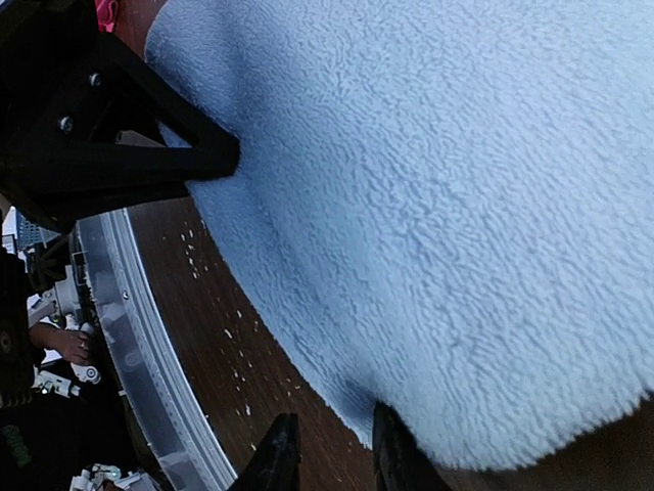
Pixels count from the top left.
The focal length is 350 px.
> What's the z-distance of the surface at (272,79) from the camera? (Unit: m) Roughly is fine. Digits only.
0.10
> If I drew a straight line from the surface at (138,320) to the surface at (442,428), how long would it be? (Unit: m) Roughly is fine. Digits only.
0.32
> Which is farther away in this picture, the surface at (332,197) or the surface at (504,278)?
surface at (332,197)
